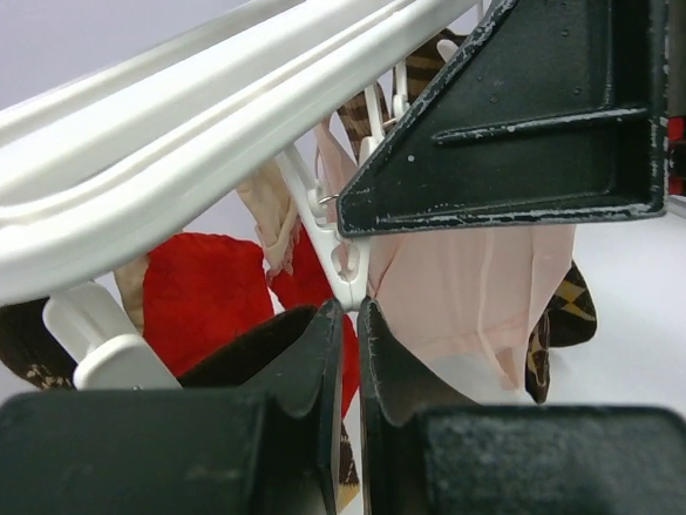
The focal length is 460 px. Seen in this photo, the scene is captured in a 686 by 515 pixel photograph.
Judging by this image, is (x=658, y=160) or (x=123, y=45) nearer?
(x=658, y=160)

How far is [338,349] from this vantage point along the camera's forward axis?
0.337 ft

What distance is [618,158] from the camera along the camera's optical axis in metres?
0.109

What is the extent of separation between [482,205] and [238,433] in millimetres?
101

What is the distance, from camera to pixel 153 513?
0.031 m

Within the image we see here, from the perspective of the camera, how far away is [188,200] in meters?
0.096

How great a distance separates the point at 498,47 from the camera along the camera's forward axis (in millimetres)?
112

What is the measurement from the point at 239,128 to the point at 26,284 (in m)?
0.051

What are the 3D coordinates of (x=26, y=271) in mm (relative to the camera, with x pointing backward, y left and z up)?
(-81, 55, -2)

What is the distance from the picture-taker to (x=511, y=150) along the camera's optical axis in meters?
0.116

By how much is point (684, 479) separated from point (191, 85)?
10.5cm

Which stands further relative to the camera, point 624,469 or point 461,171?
point 461,171

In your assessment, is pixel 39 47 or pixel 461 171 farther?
pixel 39 47

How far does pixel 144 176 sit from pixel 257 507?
71 millimetres

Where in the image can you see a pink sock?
(470, 288)

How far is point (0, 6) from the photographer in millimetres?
414

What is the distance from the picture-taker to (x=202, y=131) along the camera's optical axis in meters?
0.098

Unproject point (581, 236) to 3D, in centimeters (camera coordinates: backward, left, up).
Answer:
(-62.5, -32.4, 2.9)
